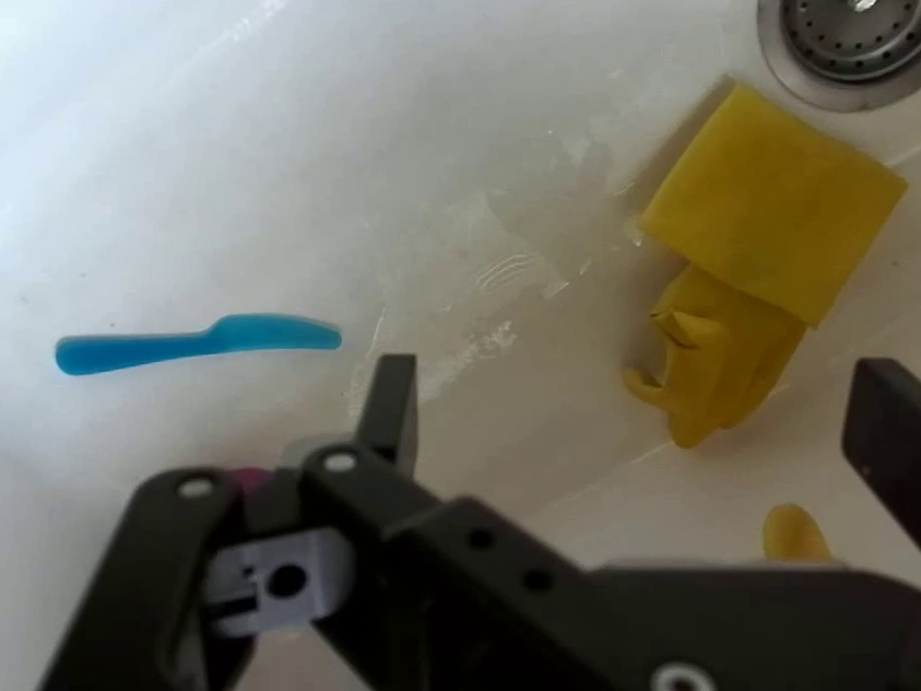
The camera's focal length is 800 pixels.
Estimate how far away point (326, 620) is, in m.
0.116
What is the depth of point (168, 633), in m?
0.083
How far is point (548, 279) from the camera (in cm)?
47.2
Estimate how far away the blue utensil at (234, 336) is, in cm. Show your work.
Real span ≈ 17.0 cm
Endpoints: (56, 355), (332, 327)
Span in the image = sqrt((332 - 56)^2 + (355 - 327)^2) = 277 px
Distance from the camera = focal length * real span / span in the image = 800 * 17.0 / 277 = 49.1 cm
